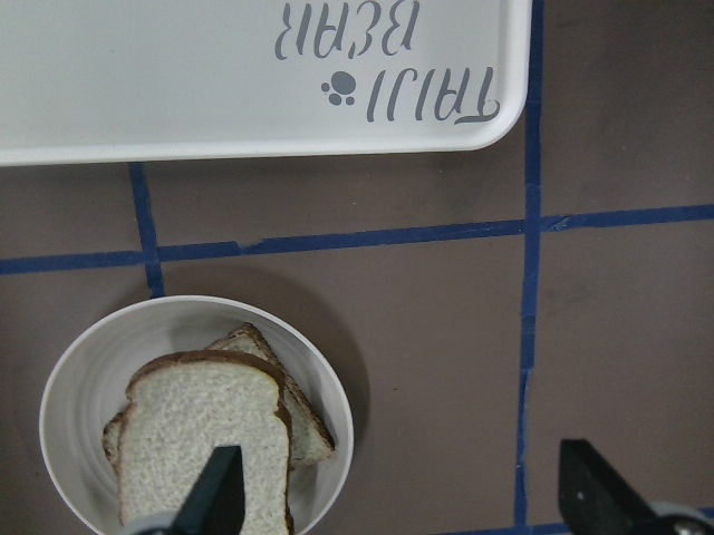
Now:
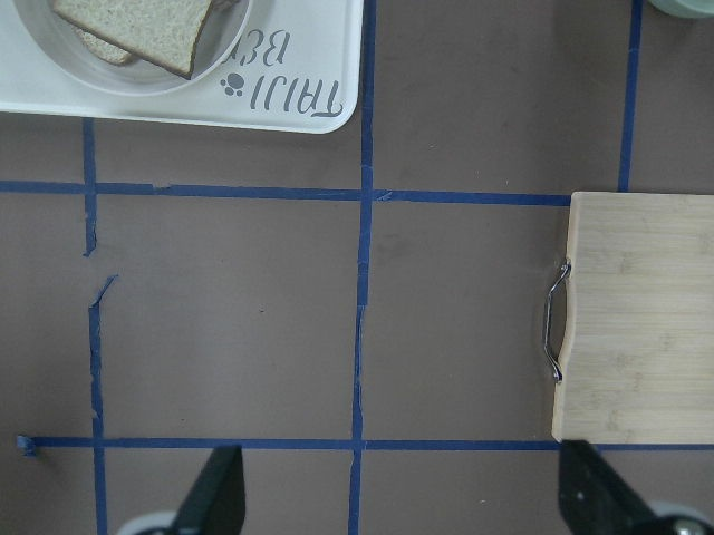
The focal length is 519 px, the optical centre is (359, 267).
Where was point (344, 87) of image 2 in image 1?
[501, 76]
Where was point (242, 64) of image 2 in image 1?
[352, 56]
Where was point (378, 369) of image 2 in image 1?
[548, 443]
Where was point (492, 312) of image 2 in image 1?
[696, 360]
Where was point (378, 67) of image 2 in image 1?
[549, 40]
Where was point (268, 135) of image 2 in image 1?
[393, 157]
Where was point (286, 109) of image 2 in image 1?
[418, 117]
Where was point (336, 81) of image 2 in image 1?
[490, 68]
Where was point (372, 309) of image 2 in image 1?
[540, 372]
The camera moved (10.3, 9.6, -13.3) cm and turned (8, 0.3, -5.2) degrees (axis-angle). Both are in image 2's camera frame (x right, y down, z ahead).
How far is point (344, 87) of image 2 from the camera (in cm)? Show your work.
Match in image 1: (501, 76)
Lens distortion: small
Corrected for the turn = (501, 76) rotated by (-8, -0.3, 5.2) degrees = (506, 168)
Shift in x = 506 - 344 = 162 px
Pixels from centre = 506 - 359 = 147 px
Depth = (focal length * move right - pixels from centre * move ahead) / shift = (519 * 10.3 - 147 * (-13.3)) / 162 = (5345.7 - (-1955.1)) / 162 = 7300.8 / 162 = 45.1 cm
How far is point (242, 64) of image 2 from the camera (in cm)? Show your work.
Match in image 1: (352, 56)
Lens distortion: small
Corrected for the turn = (352, 56) rotated by (-8, -0.3, 5.2) degrees = (365, 136)
Shift in x = 365 - 242 = 123 px
Pixels from centre = 365 - 359 = 6 px
Depth = (focal length * move right - pixels from centre * move ahead) / shift = (519 * 10.3 - 6 * (-13.3)) / 123 = (5345.7 - (-79.8)) / 123 = 5425.5 / 123 = 44.1 cm
